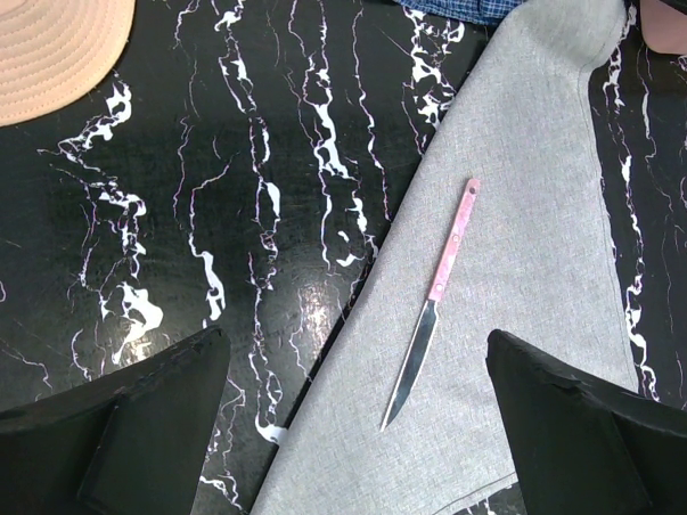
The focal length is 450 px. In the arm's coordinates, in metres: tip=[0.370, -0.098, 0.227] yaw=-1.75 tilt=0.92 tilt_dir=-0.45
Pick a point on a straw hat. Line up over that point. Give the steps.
Straw hat: pixel (59, 45)
Where the gripper would land: (274, 302)
Gap right in the image ≈ -0.143 m
Gap up in the image ≈ 0.169 m
Image right, in the arm's axes = (cos(yaw), sin(yaw)) = (cos(-1.75), sin(-1.75)) = (-0.178, -0.984)
Image up, in the arm's axes = (-sin(yaw), cos(yaw)) = (0.984, -0.178)
Move = gap right * image right + gap up * image up = -0.143 * (-0.178, -0.984) + 0.169 * (0.984, -0.178) = (0.192, 0.111) m
Goal = tip + move = (0.370, -0.098) + (0.192, 0.111) = (0.562, 0.013) m
Distance to move = sqrt(0.192^2 + 0.111^2) = 0.222 m
Lined up already (within 0.02 m)? 0.222 >= 0.02, so no
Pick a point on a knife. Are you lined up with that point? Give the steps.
Knife: pixel (426, 324)
Where the gripper would land: (274, 302)
Gap right in the image ≈ 0.133 m
Gap up in the image ≈ -0.020 m
Image right, in the arm's axes = (cos(yaw), sin(yaw)) = (cos(-1.75), sin(-1.75)) = (-0.178, -0.984)
Image up, in the arm's axes = (-sin(yaw), cos(yaw)) = (0.984, -0.178)
Move = gap right * image right + gap up * image up = 0.133 * (-0.178, -0.984) + (-0.020) * (0.984, -0.178) = (-0.043, -0.127) m
Goal = tip + move = (0.370, -0.098) + (-0.043, -0.127) = (0.327, -0.225) m
Distance to move = sqrt((-0.043)^2 + (-0.127)^2) = 0.134 m
Lined up (within 0.02 m)? 0.134 >= 0.02, so no
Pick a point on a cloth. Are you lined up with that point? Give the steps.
Cloth: pixel (532, 276)
Where the gripper would land: (274, 302)
Gap right in the image ≈ 0.245 m
Gap up in the image ≈ 0.025 m
Image right, in the arm's axes = (cos(yaw), sin(yaw)) = (cos(-1.75), sin(-1.75)) = (-0.178, -0.984)
Image up, in the arm's axes = (-sin(yaw), cos(yaw)) = (0.984, -0.178)
Move = gap right * image right + gap up * image up = 0.245 * (-0.178, -0.984) + 0.025 * (0.984, -0.178) = (-0.019, -0.246) m
Goal = tip + move = (0.370, -0.098) + (-0.019, -0.246) = (0.351, -0.344) m
Distance to move = sqrt((-0.019)^2 + (-0.246)^2) = 0.247 m
Lined up (within 0.02 m)? 0.247 >= 0.02, so no
